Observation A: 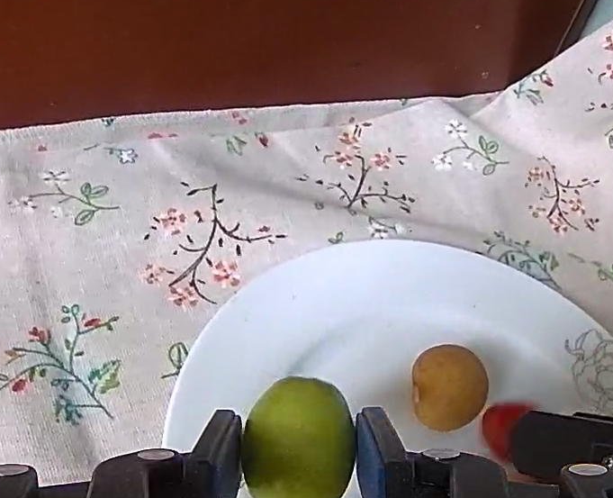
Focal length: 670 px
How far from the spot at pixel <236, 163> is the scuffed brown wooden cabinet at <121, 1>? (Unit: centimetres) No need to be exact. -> Best guess: 9 cm.
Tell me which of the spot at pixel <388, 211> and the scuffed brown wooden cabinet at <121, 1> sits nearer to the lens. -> The closer one is the scuffed brown wooden cabinet at <121, 1>.
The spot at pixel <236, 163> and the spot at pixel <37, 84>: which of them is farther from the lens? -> The spot at pixel <236, 163> is further.
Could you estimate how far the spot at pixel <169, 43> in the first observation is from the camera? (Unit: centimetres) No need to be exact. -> Roughly 27 cm from the viewpoint.
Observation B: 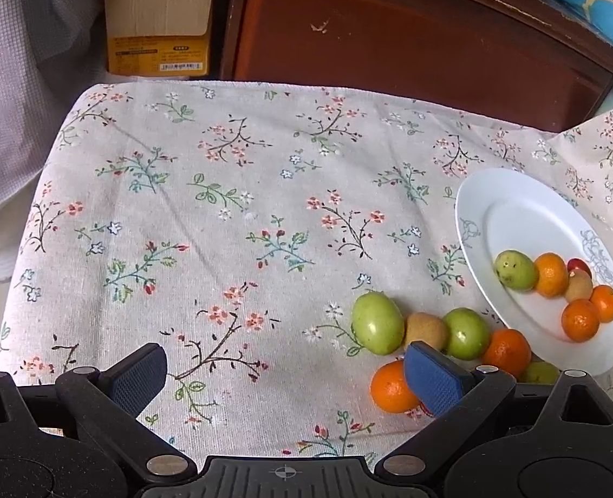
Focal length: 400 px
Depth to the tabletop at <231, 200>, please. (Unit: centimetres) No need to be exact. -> About 27 cm.
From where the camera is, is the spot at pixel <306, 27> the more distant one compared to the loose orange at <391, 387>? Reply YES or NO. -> YES
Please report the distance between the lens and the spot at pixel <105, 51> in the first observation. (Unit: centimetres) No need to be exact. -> Maybe 26 cm.
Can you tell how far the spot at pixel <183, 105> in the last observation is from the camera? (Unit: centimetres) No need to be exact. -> I'd say 31 cm.
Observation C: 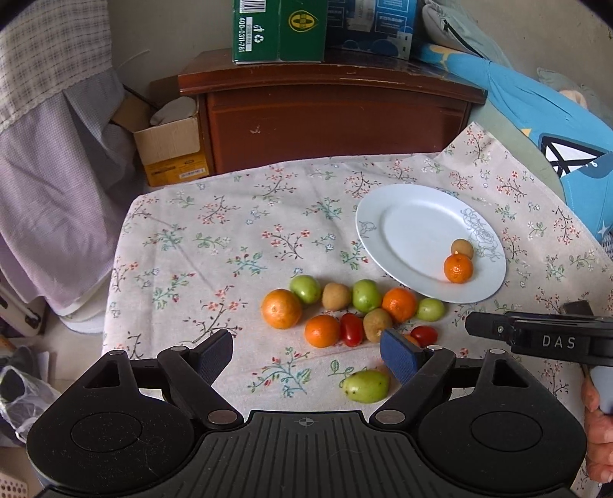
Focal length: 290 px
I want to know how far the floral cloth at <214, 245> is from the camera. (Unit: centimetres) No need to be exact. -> Maybe 32 cm.
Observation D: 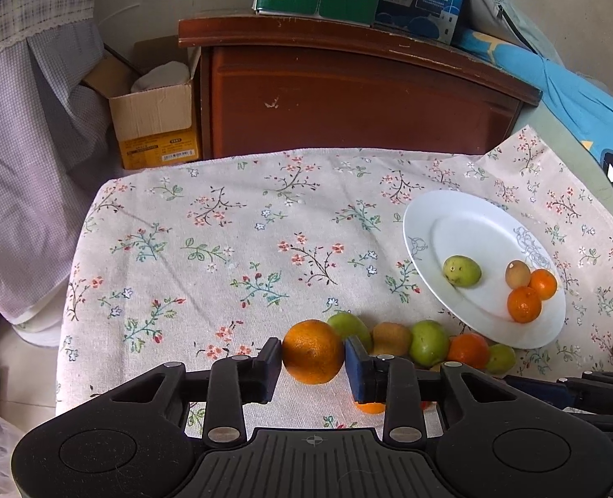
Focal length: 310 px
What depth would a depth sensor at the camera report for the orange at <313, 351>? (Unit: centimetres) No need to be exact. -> 14 cm.
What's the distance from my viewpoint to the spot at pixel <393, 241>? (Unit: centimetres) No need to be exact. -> It's 29 cm away.
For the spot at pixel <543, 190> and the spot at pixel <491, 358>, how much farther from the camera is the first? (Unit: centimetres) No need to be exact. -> Roughly 17 cm.
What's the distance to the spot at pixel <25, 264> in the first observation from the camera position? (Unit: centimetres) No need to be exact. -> The spot at pixel <25, 264> in the first observation sits about 23 cm away.
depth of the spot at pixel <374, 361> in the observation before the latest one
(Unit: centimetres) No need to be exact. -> Somewhere near 23 cm.
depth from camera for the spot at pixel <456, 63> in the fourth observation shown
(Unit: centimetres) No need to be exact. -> Roughly 29 cm from the viewpoint.
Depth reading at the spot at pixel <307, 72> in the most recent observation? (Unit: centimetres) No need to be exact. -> It's roughly 29 cm from the lens.
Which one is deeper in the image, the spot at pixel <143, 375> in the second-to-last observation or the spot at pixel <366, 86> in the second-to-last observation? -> The spot at pixel <366, 86> in the second-to-last observation.
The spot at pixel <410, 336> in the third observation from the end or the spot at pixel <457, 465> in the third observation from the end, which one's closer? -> The spot at pixel <457, 465> in the third observation from the end.
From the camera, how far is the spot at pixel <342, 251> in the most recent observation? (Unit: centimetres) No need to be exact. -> Maybe 26 cm.
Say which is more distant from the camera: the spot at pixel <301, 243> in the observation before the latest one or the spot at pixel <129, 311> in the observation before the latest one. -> Probably the spot at pixel <301, 243> in the observation before the latest one.
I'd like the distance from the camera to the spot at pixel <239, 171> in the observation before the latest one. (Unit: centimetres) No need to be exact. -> Around 41 cm.
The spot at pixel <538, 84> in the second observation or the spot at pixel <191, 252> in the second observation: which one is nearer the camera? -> the spot at pixel <191, 252> in the second observation
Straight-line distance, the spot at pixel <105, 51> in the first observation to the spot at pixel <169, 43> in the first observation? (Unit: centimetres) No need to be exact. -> My estimate is 3 cm.
